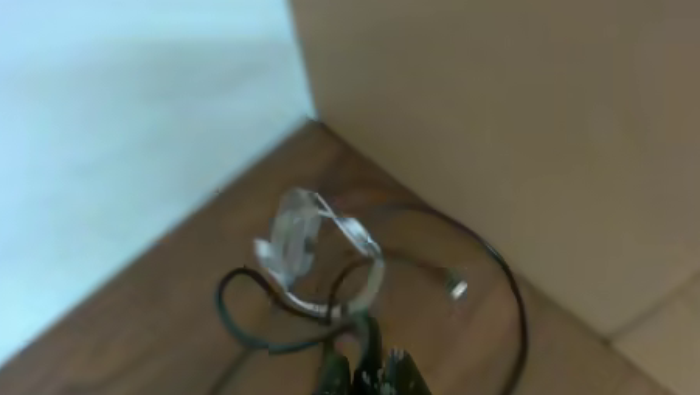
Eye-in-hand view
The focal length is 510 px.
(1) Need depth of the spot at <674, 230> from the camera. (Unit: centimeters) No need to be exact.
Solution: 32 centimeters.
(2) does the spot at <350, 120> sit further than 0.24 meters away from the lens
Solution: Yes.
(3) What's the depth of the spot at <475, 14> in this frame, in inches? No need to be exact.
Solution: 13 inches.
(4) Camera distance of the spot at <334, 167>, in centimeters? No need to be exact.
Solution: 60 centimeters.
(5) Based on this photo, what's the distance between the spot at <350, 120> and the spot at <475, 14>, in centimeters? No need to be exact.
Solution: 25 centimeters.
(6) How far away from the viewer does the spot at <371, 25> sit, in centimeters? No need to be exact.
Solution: 42 centimeters.
